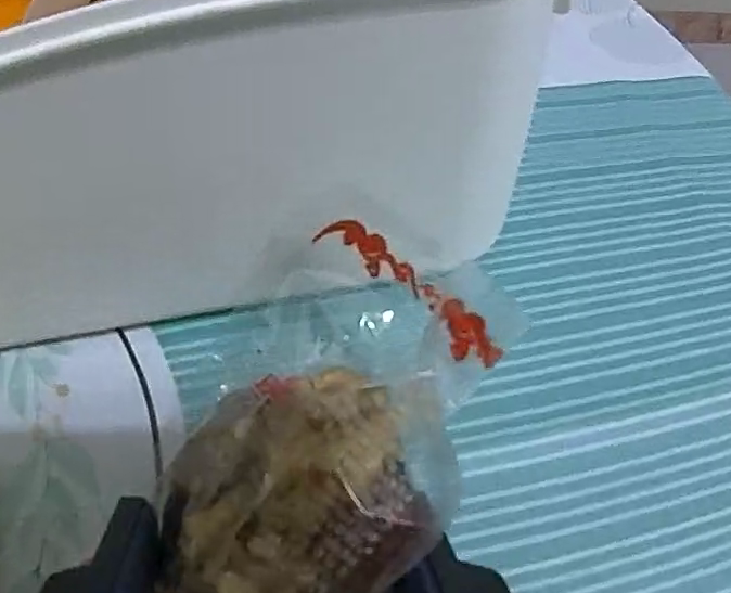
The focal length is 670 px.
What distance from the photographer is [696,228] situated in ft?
0.559

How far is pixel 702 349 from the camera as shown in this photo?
0.147 m

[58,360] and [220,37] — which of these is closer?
[220,37]

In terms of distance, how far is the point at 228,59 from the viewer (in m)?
0.096

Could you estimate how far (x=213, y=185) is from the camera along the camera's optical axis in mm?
120

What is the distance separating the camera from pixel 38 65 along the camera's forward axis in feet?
0.290

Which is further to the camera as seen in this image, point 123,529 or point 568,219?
point 568,219

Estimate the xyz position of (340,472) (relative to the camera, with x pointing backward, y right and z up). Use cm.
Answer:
(-9.2, -0.3, -2.5)

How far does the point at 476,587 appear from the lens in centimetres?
8.8

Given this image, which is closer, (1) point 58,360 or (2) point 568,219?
(1) point 58,360

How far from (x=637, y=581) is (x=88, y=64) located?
13.5cm

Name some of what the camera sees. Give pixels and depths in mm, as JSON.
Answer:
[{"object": "white bin", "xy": [75, 158], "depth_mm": 106}, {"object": "brown snack bag", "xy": [297, 532], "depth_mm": 92}]

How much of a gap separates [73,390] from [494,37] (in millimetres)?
121

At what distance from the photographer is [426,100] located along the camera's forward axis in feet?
0.364

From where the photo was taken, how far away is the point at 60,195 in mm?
113

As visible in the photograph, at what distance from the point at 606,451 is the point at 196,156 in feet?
0.333

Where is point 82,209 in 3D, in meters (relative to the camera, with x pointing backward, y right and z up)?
(-0.117, -0.053, 0.017)

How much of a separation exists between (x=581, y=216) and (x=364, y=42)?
97mm
